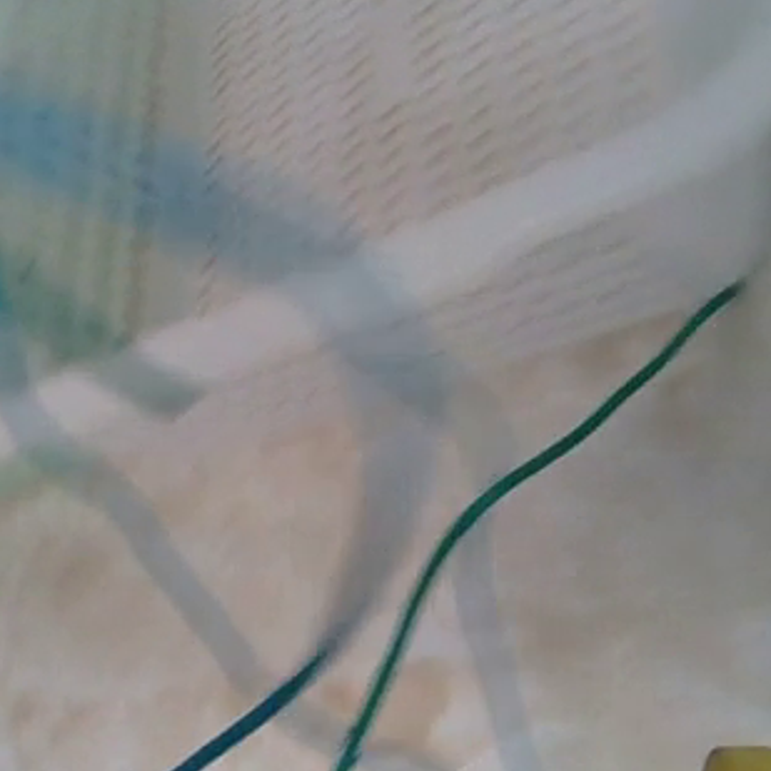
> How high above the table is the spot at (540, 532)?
It's 0.0 cm up.
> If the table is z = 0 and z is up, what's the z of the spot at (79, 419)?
Its height is 10.2 cm.
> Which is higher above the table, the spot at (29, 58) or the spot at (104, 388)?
It's the spot at (104, 388).
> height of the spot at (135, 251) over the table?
It's 2.4 cm up.
